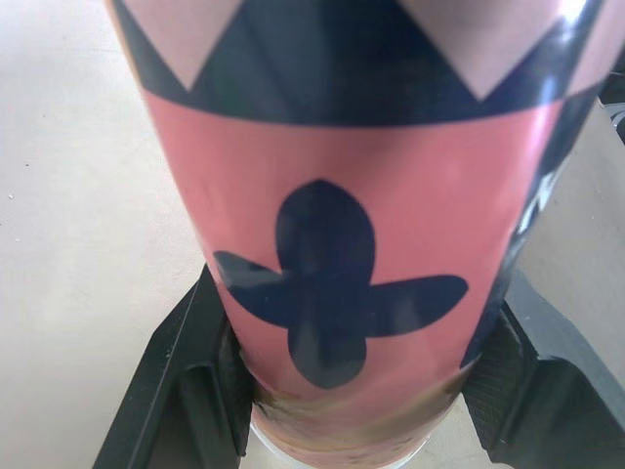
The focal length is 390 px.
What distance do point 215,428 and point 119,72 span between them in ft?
0.556

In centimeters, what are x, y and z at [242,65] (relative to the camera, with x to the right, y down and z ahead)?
(-0.8, -1.9, 4.3)

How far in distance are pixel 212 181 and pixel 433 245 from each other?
33 mm

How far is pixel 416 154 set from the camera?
46 mm

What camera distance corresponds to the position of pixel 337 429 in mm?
65

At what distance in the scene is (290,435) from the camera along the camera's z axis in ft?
0.240

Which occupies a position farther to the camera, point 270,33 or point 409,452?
point 409,452

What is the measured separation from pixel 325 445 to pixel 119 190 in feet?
0.398

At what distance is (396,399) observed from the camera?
6.1cm

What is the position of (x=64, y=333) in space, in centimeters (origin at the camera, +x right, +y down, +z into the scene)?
(-7.8, 3.1, 12.0)

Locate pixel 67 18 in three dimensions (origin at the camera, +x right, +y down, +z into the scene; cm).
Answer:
(-12.0, -10.5, 18.6)

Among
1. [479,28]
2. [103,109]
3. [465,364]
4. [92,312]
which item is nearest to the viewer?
[479,28]

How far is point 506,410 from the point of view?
0.062m

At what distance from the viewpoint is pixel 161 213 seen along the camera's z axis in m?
0.143

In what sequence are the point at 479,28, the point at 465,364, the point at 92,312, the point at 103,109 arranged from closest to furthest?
1. the point at 479,28
2. the point at 465,364
3. the point at 92,312
4. the point at 103,109

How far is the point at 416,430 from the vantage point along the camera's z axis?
7.0 cm

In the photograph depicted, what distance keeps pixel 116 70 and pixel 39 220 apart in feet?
0.260

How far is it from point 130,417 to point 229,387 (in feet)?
0.048

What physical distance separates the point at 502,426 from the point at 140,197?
0.444 feet

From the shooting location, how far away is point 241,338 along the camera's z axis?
0.205 feet

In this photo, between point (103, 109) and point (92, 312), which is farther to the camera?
point (103, 109)

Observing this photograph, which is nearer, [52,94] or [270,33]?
[270,33]

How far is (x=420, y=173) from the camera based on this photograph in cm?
4.8
